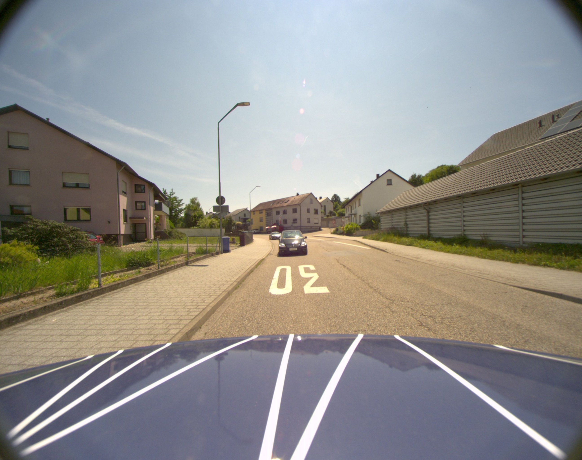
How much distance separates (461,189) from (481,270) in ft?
21.7

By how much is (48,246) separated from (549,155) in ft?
64.1

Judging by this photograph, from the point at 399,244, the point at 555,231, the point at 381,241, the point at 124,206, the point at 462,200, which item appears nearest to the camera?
the point at 555,231

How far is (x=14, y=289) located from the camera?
183 inches

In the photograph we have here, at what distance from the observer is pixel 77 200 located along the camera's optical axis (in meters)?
17.4

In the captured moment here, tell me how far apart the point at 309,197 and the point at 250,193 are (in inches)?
891

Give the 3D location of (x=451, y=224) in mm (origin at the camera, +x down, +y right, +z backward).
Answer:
(-418, 9089, -11631)

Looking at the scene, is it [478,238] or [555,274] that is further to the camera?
[478,238]

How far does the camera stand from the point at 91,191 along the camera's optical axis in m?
17.8

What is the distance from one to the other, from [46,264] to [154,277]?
4.03m

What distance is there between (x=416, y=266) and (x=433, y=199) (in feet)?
23.2

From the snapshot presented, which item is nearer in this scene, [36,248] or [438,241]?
[36,248]

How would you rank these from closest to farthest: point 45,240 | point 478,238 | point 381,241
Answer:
point 45,240 → point 478,238 → point 381,241

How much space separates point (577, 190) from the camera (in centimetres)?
642

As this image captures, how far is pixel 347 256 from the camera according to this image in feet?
38.2

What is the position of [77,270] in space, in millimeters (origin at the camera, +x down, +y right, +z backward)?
(1112, -6211, -5915)

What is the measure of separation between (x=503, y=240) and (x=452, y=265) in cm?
324

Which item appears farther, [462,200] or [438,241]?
[438,241]

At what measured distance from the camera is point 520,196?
26.4 feet

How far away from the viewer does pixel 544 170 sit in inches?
293

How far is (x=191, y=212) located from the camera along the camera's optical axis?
156 feet

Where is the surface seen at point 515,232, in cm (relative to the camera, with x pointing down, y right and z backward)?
(2, 906, -830)

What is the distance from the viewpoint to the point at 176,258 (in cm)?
1077
